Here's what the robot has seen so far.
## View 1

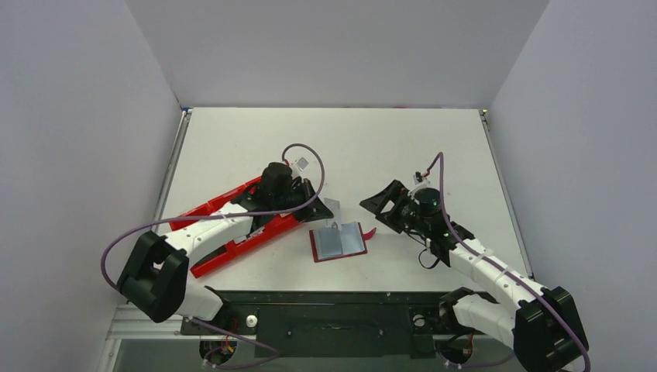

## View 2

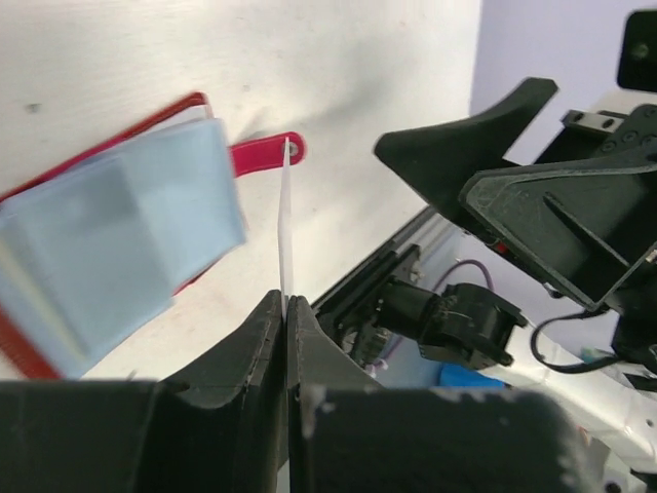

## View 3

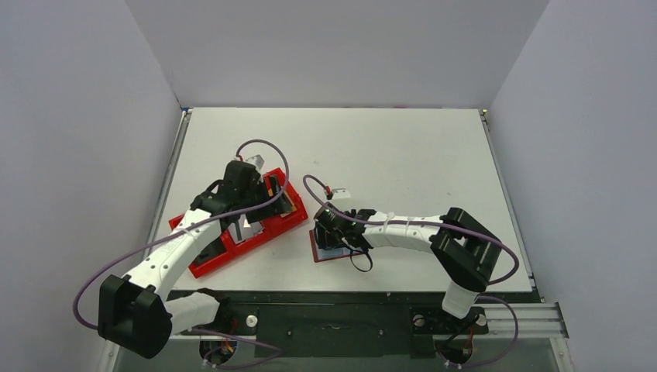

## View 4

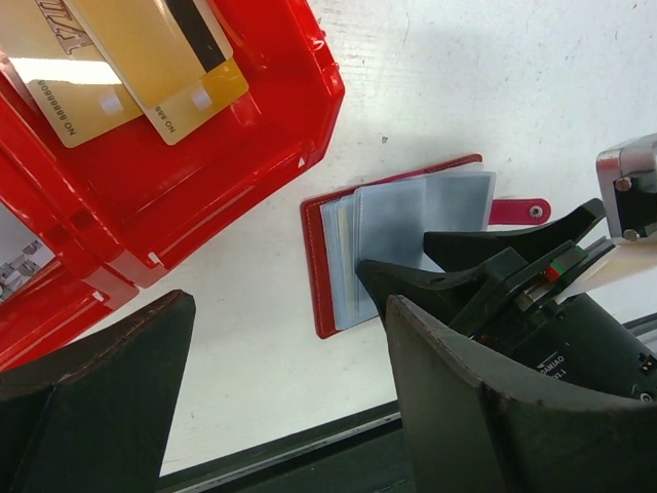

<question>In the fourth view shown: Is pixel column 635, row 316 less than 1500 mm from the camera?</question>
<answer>Yep</answer>
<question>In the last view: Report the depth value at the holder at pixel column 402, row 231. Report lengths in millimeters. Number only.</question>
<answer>321</answer>
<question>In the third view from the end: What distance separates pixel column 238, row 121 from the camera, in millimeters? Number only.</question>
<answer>287</answer>
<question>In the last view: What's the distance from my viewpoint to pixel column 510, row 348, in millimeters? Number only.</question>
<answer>224</answer>
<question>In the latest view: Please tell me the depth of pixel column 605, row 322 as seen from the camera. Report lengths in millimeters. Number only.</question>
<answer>223</answer>
